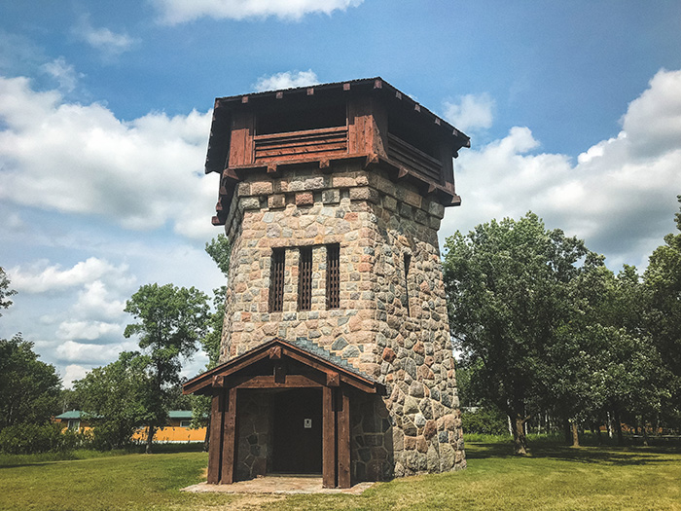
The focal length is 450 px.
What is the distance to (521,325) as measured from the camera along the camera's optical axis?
15391 millimetres

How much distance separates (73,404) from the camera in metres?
78.8

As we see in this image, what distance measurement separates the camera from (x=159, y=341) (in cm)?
2680

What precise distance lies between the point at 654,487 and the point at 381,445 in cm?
558

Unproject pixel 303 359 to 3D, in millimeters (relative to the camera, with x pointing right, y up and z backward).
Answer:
(-774, -2150, -9367)

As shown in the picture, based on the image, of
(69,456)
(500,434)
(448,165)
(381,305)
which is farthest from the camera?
(500,434)

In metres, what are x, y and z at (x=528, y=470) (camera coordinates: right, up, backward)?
(4.78, -5.46, -11.52)

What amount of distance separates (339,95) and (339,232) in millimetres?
3925

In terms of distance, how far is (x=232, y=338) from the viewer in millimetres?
11664

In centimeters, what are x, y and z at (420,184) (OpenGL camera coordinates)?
(235, 208, -1326)

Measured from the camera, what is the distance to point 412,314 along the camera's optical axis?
12258 mm

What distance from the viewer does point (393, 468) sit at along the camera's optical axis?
1029 cm

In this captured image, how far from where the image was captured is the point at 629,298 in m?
23.3

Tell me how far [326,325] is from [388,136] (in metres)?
5.64

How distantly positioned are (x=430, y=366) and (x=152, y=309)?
65.4ft

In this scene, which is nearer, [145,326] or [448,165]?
[448,165]

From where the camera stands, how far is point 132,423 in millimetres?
24516

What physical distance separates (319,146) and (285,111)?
5.64ft

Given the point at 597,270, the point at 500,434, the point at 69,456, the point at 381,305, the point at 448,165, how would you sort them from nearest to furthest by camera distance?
the point at 381,305 → the point at 448,165 → the point at 69,456 → the point at 597,270 → the point at 500,434

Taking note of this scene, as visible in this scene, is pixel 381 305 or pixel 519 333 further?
pixel 519 333

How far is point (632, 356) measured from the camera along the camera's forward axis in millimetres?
16641

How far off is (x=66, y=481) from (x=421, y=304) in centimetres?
939

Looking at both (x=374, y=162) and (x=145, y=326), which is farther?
(x=145, y=326)
